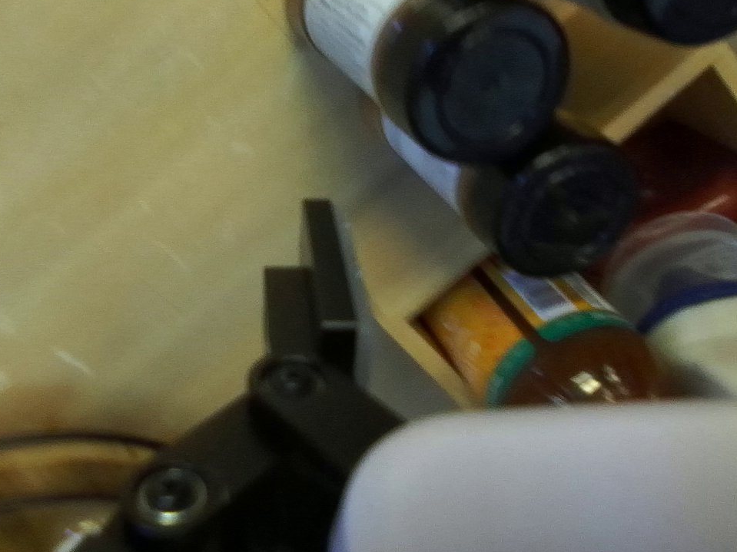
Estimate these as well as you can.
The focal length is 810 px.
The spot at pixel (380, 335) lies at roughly 380mm from the camera.
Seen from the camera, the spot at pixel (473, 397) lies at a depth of 294mm.
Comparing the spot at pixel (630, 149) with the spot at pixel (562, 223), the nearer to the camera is the spot at pixel (562, 223).
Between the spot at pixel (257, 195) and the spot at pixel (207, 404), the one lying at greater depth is the spot at pixel (207, 404).
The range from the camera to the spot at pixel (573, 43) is 321mm.
